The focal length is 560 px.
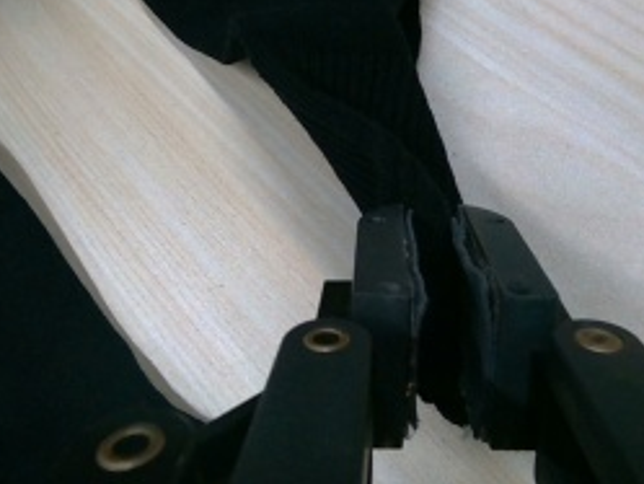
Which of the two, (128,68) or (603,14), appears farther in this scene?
(128,68)

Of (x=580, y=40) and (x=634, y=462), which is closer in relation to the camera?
(x=634, y=462)

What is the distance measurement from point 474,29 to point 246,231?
98 mm

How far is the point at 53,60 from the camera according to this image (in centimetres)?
22.3

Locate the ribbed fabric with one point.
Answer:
[314,11]

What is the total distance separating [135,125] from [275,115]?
5.2cm

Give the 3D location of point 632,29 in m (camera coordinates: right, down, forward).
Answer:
(0.095, -0.065, 0.160)

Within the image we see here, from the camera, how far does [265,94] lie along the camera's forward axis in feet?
0.63

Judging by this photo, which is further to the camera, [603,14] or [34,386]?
[34,386]

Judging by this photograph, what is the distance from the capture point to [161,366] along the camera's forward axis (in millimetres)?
179

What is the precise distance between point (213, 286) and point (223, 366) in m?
0.03

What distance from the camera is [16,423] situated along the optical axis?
18.7cm

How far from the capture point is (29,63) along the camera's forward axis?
8.92 inches

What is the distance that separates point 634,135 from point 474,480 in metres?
0.11

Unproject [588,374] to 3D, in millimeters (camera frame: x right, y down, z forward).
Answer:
(29, 14, 59)

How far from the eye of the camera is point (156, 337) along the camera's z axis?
0.18 metres

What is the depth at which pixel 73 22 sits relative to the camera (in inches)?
8.88

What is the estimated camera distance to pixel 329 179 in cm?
17.7
